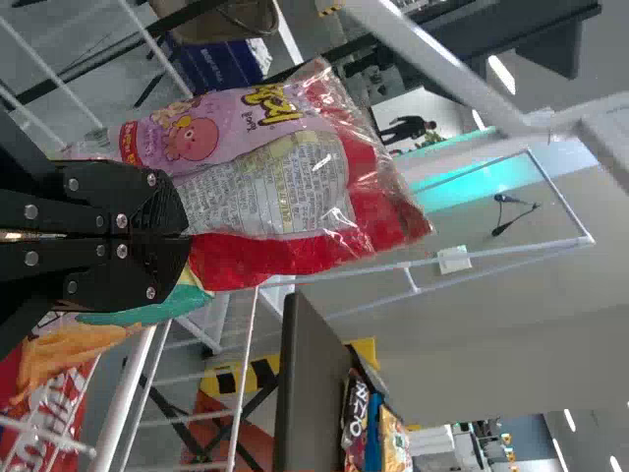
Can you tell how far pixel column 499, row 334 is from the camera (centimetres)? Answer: 131.0 cm
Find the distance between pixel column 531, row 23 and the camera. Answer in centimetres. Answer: 143.3 cm
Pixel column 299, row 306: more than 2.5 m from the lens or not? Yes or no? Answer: no
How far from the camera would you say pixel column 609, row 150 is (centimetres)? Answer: 24.3 cm
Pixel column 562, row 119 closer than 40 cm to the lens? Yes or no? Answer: yes
